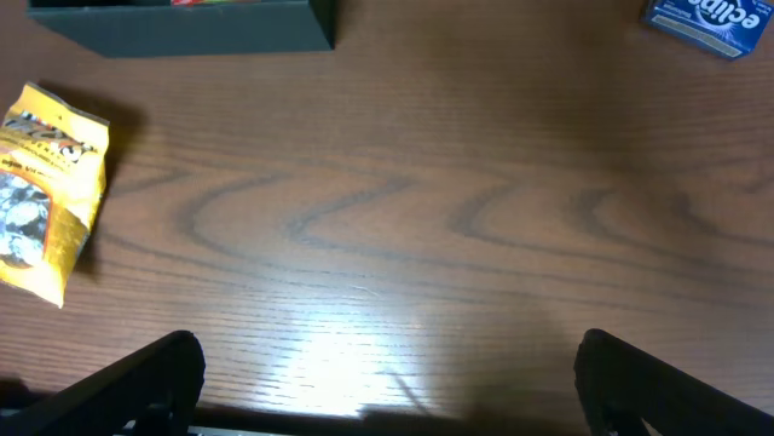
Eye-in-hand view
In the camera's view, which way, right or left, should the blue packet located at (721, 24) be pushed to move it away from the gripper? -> right
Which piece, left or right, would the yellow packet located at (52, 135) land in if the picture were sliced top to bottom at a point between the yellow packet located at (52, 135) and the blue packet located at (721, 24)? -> left
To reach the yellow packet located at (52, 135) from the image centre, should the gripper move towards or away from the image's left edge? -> towards
